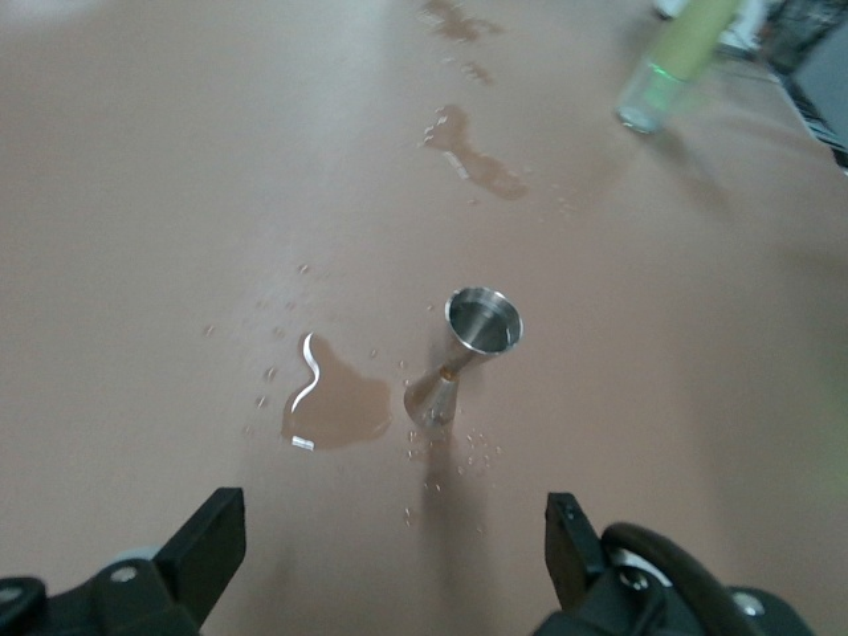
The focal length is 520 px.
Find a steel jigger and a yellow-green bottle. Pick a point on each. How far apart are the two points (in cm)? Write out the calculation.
Steel jigger: at (484, 321), depth ≈ 31.1 cm
Yellow-green bottle: at (681, 53), depth ≈ 65.6 cm
Offset across the image ≈ 45.4 cm
Depth offset = 65.6 - 31.1 = 34.5 cm
Distance = √(offset across the image² + depth offset²) = √(45.4² + 34.5²) = 57.0 cm
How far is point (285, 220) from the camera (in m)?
0.463
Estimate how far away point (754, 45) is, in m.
1.069
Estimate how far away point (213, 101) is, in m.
0.526
